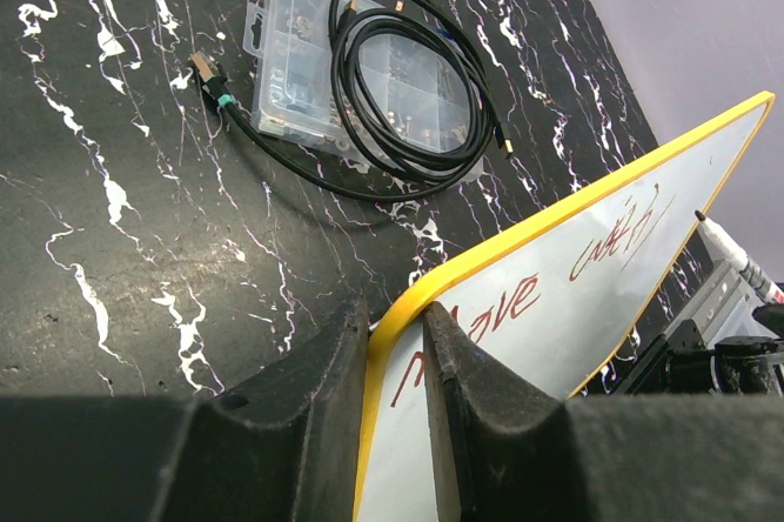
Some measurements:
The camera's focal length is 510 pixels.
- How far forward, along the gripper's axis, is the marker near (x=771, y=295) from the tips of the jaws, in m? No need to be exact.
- approx. 0.08 metres
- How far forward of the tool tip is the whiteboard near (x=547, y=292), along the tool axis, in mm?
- approx. 43 millimetres
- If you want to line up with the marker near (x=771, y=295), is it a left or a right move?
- right
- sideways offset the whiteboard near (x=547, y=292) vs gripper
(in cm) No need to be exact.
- 7 centimetres right
